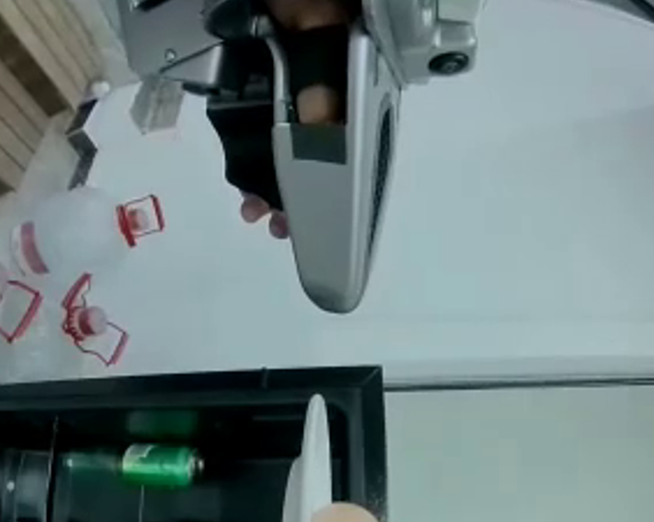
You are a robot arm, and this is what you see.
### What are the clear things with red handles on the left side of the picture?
Large plastic bottles

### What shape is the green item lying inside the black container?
Cylindrical

### Range to the green can at (163,465)? [centimetres] Number only.
41.9

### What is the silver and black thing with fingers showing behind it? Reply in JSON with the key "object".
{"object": "hand-held gripper"}

### what is distance of the surface at (228,256) to the camera
[centimetres] Number only.
103.3

### Which of the surface at (548,344) and the surface at (135,400) is at the front, depth-wise?
surface at (135,400)

